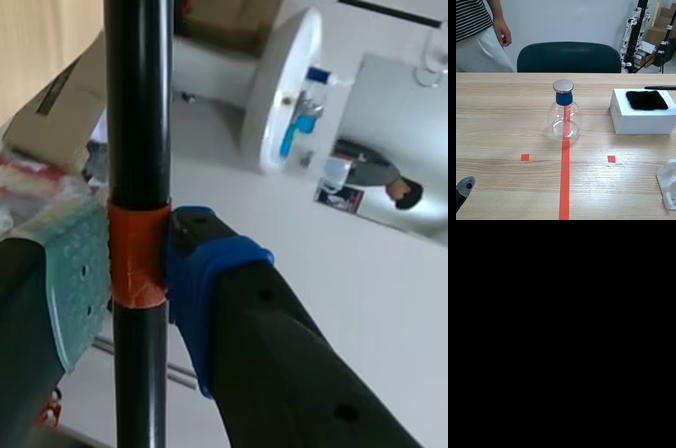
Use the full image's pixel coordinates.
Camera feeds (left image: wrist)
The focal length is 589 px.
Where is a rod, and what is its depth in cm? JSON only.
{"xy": [139, 77], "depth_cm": 10.8}
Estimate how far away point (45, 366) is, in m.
0.100
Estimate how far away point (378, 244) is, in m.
2.185
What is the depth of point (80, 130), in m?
1.782
